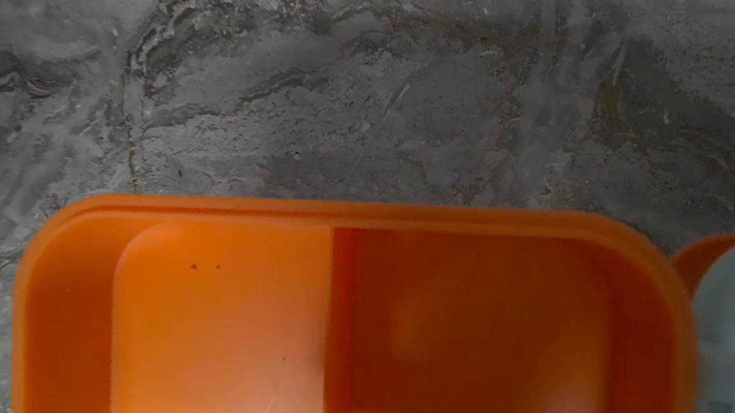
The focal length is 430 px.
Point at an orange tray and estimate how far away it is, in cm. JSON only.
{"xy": [370, 339], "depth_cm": 12.4}
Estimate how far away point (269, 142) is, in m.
0.232
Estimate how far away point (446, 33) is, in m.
0.223
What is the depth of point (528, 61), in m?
0.218
